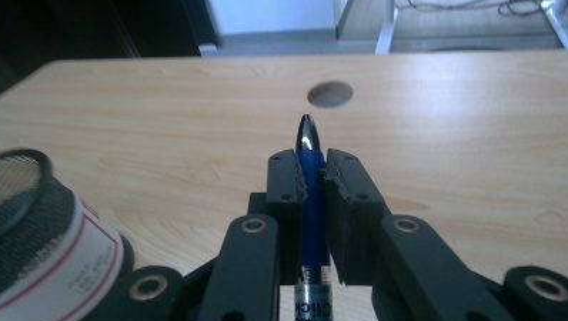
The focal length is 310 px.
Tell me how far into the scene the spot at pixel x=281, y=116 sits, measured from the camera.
32.7 centimeters
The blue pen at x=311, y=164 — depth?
10.9 centimeters
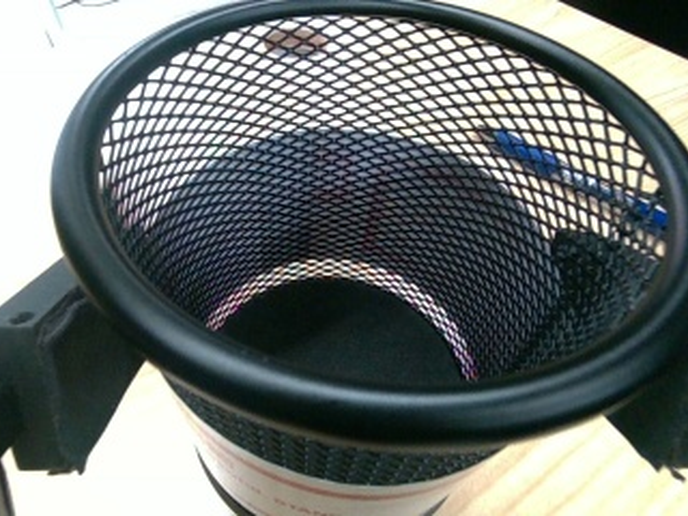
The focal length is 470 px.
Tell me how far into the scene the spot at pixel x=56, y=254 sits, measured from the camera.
21.6 centimeters
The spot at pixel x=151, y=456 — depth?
16.4 centimeters
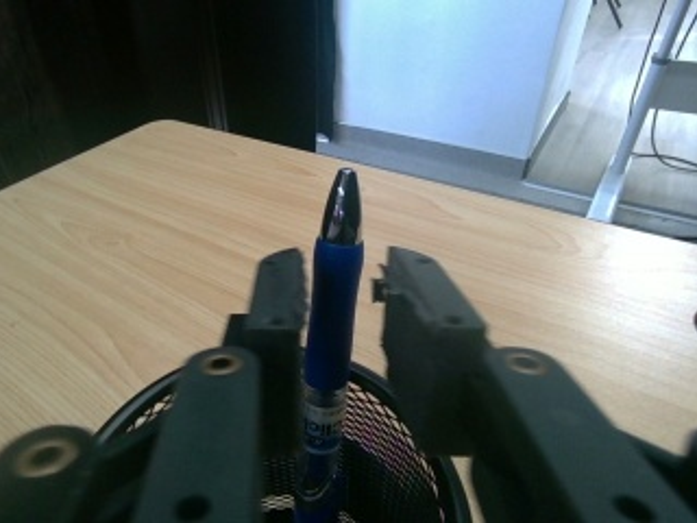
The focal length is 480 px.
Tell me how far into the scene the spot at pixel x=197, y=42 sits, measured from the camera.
137.0 centimeters
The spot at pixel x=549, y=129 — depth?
200.1 centimeters
